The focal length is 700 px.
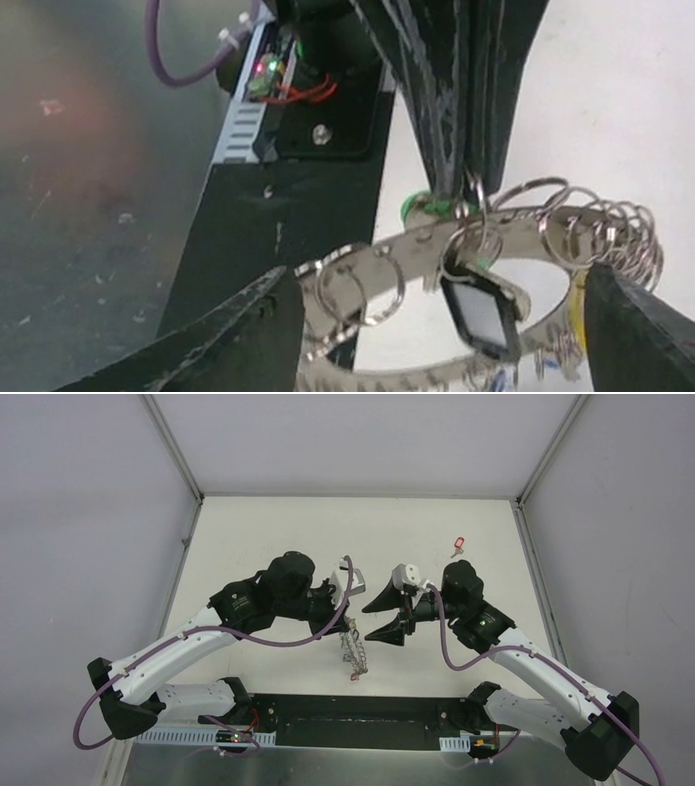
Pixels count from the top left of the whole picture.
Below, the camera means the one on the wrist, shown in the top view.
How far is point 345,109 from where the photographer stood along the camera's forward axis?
51.1cm

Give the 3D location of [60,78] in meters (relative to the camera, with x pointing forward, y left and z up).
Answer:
(0.604, 0.231, 0.096)

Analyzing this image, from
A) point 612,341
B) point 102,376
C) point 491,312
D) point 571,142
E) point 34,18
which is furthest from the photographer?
point 34,18

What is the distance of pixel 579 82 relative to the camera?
48.6cm

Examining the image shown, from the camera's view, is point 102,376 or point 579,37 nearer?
point 102,376

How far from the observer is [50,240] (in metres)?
0.510

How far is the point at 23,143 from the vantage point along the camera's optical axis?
0.569 m

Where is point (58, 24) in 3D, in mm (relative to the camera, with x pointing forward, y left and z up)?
(643, 247, 149)

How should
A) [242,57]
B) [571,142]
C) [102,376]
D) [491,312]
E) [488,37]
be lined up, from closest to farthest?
[102,376] < [488,37] < [491,312] < [571,142] < [242,57]

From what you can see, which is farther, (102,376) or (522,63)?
(522,63)

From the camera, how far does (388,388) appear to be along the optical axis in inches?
9.07

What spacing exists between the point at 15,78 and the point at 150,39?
12.1 centimetres

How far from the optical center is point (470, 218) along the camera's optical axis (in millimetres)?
167

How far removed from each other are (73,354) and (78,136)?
18.2 cm

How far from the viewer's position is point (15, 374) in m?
0.457

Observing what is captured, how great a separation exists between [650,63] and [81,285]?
423mm

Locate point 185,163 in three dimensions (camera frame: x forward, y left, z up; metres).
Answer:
(0.523, 0.114, 0.024)

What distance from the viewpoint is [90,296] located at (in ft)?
1.563

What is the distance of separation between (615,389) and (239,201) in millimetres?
394

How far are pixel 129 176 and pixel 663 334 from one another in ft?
1.565

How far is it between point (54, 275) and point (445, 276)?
39.1cm

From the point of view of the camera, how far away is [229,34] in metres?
0.588

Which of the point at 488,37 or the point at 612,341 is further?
the point at 488,37
